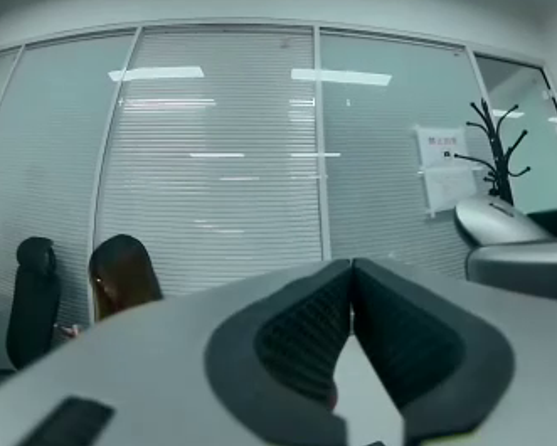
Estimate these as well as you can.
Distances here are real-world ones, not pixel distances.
[INFO] pixel (152, 142) ↔ pixel (404, 61) distance: 1386 millimeters.
[INFO] estimated 3D distance, pixel (165, 228) to pixel (337, 120): 910 millimeters.
[INFO] range to pixel (212, 42): 1125 millimeters.
[INFO] viewer distance to pixel (428, 44): 1062 millimeters.
